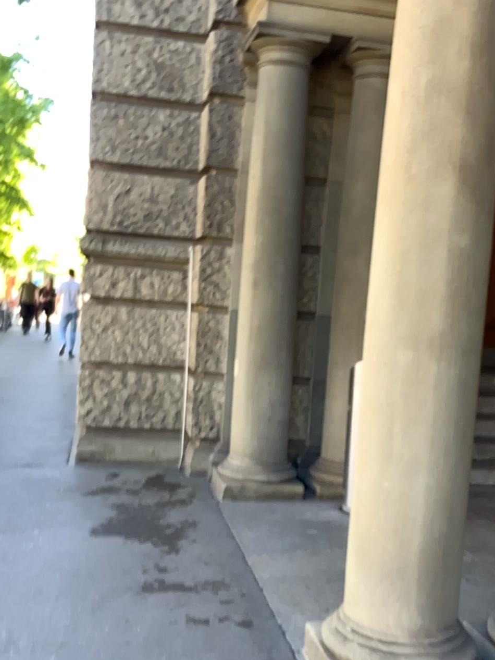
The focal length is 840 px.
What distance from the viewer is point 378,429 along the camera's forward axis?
9.46ft

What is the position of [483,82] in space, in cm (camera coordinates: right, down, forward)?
(78, -82, 281)

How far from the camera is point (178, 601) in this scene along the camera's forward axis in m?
3.77

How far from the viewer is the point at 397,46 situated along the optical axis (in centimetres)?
284

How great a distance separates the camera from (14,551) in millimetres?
4385

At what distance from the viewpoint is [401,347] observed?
9.25ft

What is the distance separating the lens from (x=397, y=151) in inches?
112

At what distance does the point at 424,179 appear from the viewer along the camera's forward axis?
9.21ft

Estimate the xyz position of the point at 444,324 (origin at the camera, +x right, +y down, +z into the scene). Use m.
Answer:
(0.67, -0.02, 2.83)

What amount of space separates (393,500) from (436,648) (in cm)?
57

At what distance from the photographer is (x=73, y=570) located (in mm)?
4129

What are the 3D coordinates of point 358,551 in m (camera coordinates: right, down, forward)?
(0.40, 0.79, 2.96)

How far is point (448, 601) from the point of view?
2967 millimetres
